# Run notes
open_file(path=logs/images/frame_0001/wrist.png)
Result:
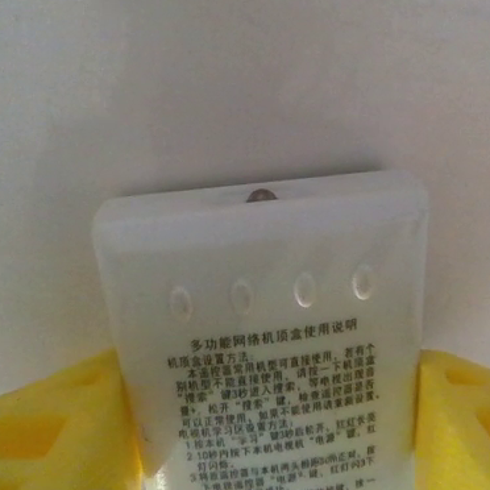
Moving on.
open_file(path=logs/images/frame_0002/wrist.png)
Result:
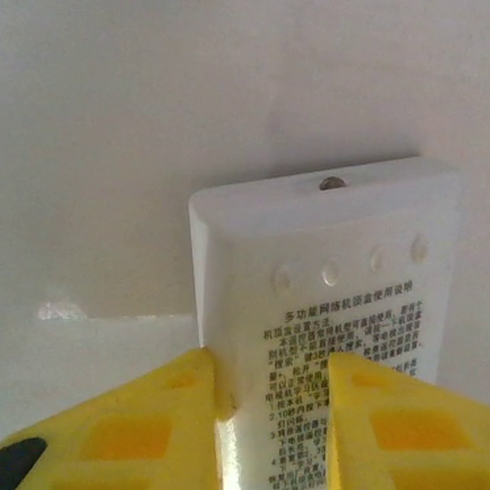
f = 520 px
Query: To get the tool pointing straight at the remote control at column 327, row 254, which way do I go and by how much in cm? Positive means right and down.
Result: 0.7, -2.8
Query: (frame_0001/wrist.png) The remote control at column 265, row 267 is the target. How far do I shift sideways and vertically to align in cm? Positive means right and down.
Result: -0.2, -3.2
